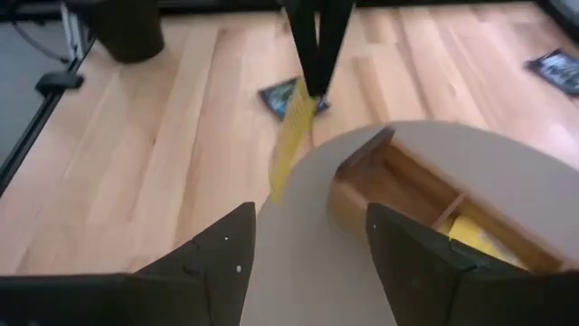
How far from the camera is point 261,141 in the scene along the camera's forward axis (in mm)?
335

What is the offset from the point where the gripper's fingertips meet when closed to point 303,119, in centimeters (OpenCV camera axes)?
(-0.2, -4.3, 4.9)

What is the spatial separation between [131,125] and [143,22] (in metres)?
0.146

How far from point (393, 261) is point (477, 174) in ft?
0.889

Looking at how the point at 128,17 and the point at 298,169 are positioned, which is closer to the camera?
the point at 298,169

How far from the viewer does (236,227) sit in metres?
0.081

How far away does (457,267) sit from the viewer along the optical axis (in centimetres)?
6.1

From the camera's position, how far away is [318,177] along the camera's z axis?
0.304 metres

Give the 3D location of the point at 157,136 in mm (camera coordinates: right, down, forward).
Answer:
(-153, -34, 345)

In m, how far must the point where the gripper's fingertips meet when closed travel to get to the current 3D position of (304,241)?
0.164

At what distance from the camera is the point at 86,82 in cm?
40.7

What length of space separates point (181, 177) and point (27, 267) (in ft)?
0.502

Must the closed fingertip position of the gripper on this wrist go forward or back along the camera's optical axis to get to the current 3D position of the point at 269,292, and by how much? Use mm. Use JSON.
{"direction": "forward", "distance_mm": 133}

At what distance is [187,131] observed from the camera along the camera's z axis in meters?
0.348

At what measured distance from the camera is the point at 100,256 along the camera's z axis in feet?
0.870

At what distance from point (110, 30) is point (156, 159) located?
0.629ft

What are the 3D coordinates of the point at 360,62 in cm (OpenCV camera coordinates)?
(10.3, -14.5, 41.2)

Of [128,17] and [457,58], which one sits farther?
[457,58]

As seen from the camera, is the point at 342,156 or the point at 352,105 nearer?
the point at 342,156

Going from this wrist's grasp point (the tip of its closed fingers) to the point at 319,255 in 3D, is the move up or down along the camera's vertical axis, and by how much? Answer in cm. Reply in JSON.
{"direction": "down", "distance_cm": 6.1}

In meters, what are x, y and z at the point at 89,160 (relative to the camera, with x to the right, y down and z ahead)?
(-0.224, -0.005, 0.329)

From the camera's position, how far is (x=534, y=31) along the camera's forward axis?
44.1 cm

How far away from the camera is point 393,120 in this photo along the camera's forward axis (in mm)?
348

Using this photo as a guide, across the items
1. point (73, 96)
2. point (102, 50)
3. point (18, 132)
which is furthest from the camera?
point (102, 50)

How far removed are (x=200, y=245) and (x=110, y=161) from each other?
31.3 centimetres

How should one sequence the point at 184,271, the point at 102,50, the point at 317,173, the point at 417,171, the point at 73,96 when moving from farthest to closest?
the point at 102,50 > the point at 73,96 > the point at 317,173 > the point at 417,171 > the point at 184,271

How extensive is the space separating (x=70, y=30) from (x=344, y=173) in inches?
18.38
